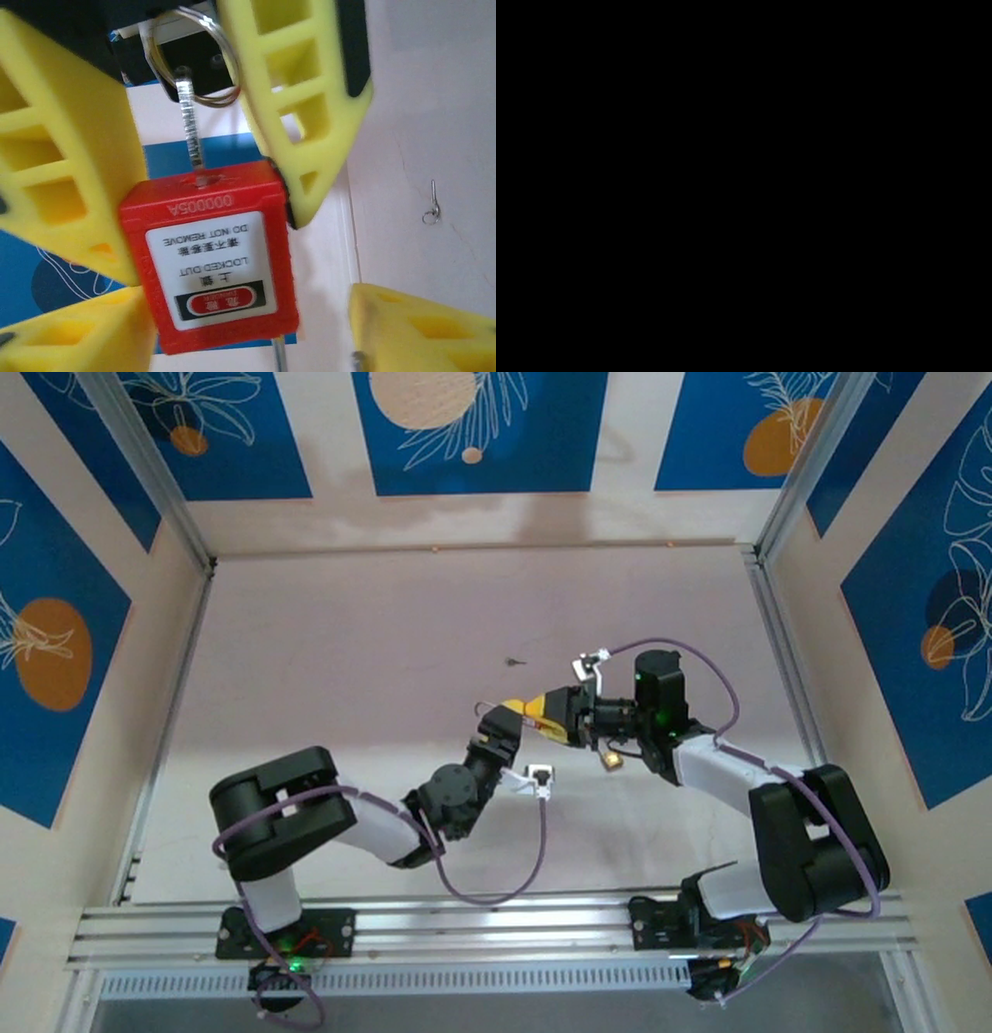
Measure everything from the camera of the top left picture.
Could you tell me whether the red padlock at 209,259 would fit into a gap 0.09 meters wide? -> yes
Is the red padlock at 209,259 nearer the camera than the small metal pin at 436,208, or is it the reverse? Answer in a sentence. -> Of the red padlock at 209,259 and the small metal pin at 436,208, the shallower in depth is the red padlock.
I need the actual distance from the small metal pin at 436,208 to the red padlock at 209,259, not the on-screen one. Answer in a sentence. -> The straight-line distance between the small metal pin at 436,208 and the red padlock at 209,259 is 27.1 centimeters.
